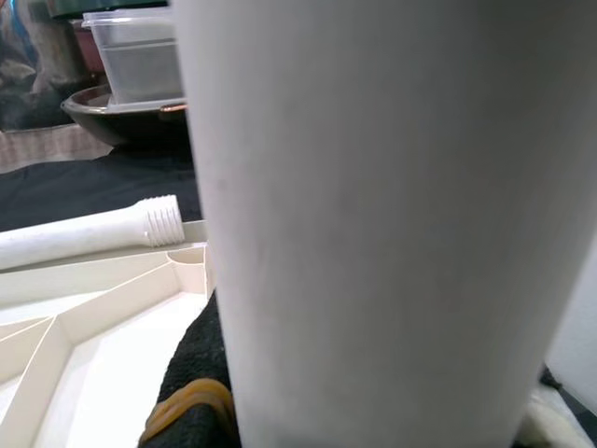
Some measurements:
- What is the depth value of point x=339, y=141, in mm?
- 44 millimetres
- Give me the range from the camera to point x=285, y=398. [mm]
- 62 millimetres
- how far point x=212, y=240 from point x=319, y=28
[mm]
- 37 millimetres
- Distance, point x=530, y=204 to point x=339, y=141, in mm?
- 24 millimetres
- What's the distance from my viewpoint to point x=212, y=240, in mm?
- 63 millimetres
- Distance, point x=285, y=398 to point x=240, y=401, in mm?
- 9 millimetres
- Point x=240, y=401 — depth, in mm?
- 66 millimetres
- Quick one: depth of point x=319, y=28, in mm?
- 40 millimetres
